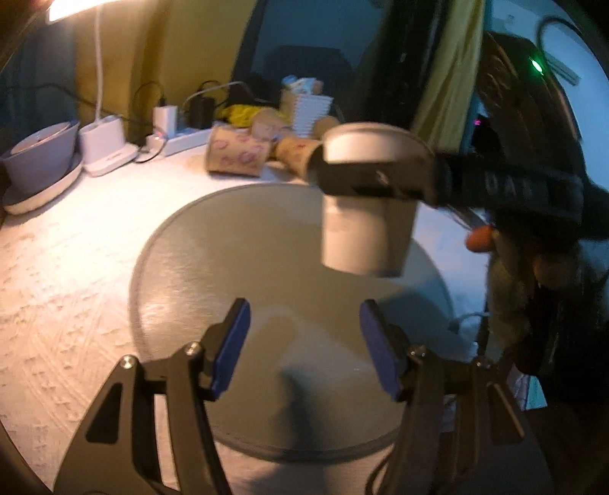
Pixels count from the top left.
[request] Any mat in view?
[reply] Yes
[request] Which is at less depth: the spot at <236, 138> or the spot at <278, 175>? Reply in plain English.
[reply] That would be the spot at <236, 138>.
